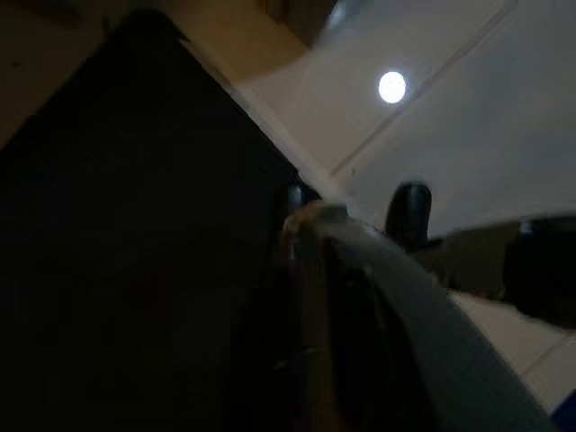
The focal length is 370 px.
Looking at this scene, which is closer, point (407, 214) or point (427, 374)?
point (427, 374)

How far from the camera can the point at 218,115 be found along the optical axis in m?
0.58

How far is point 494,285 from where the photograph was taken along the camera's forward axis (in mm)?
365

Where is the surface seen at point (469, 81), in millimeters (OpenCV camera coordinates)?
(302, -226, 619)

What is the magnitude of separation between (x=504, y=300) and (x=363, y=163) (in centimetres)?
32.8

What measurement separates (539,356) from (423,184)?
0.45m

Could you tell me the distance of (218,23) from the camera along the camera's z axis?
0.57 metres

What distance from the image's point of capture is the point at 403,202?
0.64 metres

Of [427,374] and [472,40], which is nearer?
[427,374]

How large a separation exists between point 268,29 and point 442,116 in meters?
0.32

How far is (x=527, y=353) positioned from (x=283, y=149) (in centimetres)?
63.5

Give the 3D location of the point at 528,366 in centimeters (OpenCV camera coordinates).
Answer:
(48.3, 31.0, 74.1)

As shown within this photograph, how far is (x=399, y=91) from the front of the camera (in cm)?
61.1

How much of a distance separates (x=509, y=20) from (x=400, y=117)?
0.796ft

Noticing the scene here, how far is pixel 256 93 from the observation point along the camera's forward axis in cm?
58.9

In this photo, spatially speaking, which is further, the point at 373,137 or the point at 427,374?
the point at 373,137

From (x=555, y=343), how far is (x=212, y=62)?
2.742 feet

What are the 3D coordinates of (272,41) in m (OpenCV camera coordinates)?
(-0.030, -0.274, 0.580)

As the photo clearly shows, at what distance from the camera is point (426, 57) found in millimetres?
606

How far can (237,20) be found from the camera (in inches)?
22.39

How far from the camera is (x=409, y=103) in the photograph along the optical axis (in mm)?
615
